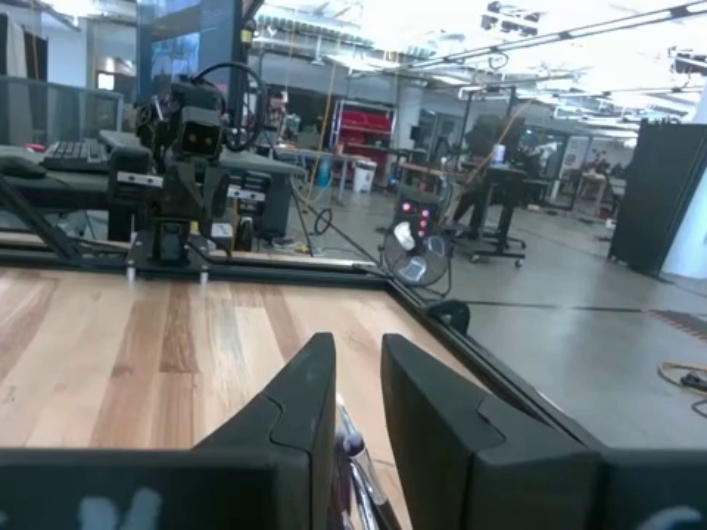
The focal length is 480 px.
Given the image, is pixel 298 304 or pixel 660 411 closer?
pixel 298 304

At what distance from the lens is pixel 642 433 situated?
2.278 meters

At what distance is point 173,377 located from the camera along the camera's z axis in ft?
1.492

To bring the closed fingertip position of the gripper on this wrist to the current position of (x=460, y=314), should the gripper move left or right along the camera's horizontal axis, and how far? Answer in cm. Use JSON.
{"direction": "right", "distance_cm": 15.5}

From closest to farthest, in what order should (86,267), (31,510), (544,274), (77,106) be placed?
1. (31,510)
2. (86,267)
3. (77,106)
4. (544,274)

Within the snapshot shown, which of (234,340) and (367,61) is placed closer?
(234,340)

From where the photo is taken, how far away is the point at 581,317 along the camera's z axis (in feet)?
12.342

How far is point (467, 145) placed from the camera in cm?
513.2

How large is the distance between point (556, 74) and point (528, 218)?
1624 mm

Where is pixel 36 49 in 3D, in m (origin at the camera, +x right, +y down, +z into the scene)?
(-2.702, -1.842, 3.839)

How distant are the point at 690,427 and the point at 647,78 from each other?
14.029 feet

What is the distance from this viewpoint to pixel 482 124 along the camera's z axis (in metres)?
5.130

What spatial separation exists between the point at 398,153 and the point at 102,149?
419.9 cm

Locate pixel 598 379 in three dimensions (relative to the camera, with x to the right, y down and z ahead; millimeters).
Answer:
(1360, 637, 2783)

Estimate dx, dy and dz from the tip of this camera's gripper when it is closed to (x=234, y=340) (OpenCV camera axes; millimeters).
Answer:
(-141, 70, 445)

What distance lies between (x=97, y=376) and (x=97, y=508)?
463 mm

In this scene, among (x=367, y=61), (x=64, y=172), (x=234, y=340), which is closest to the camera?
(x=234, y=340)

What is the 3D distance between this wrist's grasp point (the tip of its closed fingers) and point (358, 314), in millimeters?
599

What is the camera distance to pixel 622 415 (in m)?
2.416

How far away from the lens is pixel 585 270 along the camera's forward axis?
516.6 centimetres

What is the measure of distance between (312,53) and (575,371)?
3.975m

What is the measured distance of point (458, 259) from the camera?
4731 mm

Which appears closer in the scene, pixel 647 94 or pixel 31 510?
pixel 31 510

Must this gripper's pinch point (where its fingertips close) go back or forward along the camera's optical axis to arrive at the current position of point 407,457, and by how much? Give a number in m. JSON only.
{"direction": "back", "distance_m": 0.023}

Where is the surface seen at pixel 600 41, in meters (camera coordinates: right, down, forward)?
(2.647, -2.408, 5.380)

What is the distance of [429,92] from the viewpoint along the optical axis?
5.480 meters

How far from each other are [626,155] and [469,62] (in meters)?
2.009
